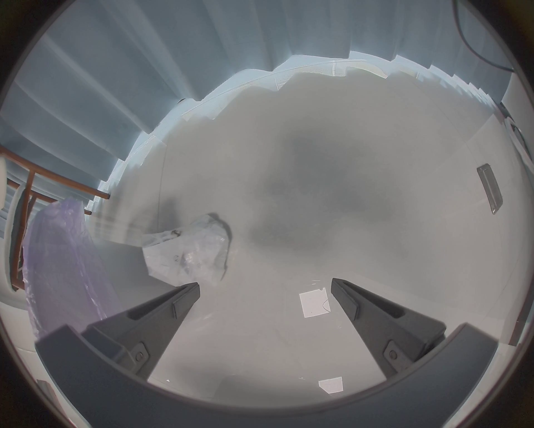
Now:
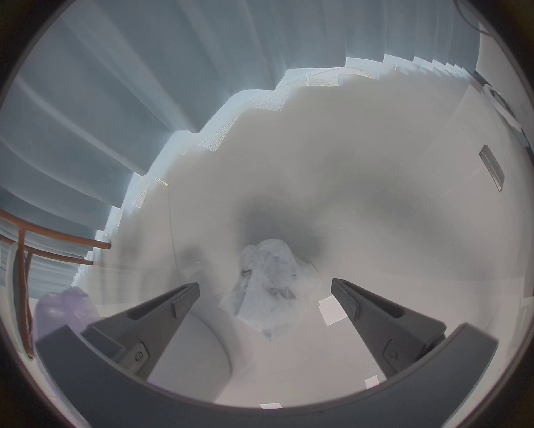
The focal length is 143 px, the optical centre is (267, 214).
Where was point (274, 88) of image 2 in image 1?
[273, 70]
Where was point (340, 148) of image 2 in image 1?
[315, 126]
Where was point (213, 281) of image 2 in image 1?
[181, 224]
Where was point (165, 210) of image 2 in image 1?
[160, 165]
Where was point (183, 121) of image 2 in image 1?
[188, 90]
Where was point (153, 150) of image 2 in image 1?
[161, 113]
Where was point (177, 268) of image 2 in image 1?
[158, 212]
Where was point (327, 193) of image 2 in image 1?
[289, 162]
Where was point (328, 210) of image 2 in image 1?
[285, 175]
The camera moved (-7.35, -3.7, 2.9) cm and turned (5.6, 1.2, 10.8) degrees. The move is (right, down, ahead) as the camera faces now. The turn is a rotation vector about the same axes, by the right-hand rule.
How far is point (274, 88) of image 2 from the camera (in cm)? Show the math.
In image 1: (273, 70)
Lens distortion: too large to triangulate
Depth by eye ≈ 27.7 cm
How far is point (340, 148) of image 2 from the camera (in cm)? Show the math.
In image 1: (315, 126)
Lens distortion: too large to triangulate
Depth by eye ≈ 22.2 cm
